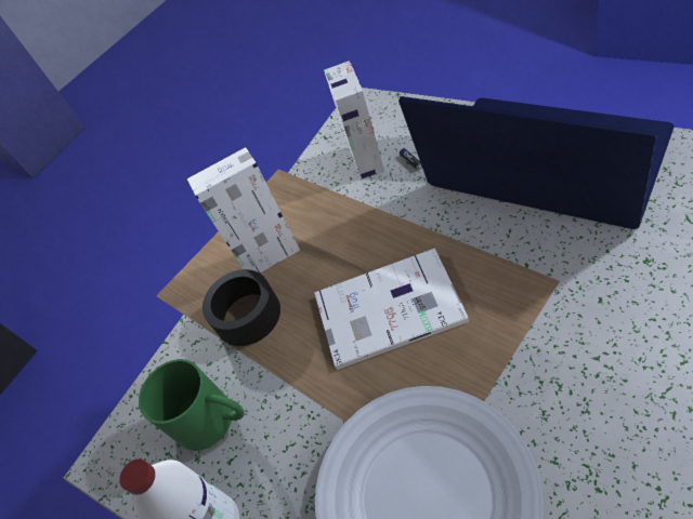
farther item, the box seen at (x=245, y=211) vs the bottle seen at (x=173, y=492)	The box
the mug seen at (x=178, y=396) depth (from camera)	77.8 centimetres
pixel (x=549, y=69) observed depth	203.8 centimetres
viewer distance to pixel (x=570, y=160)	71.7 centimetres
